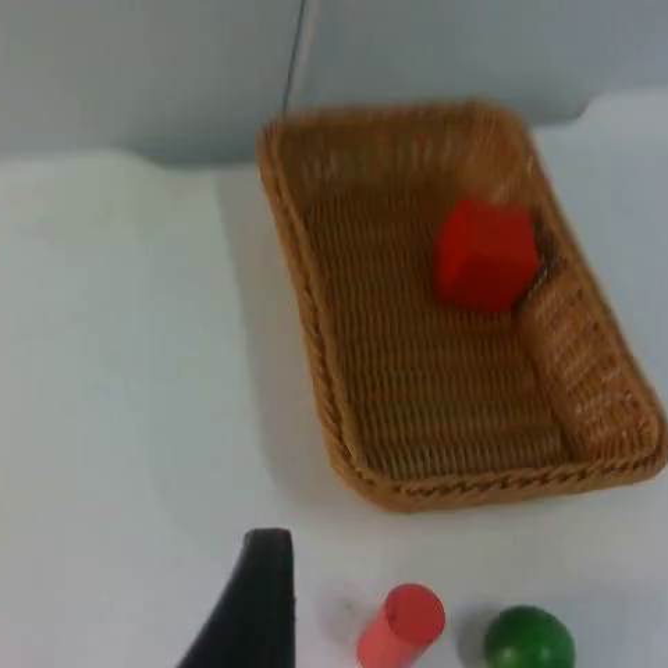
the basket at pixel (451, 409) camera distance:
536 mm.
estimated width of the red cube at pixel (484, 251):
66 mm.
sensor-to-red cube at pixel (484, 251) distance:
545 mm.
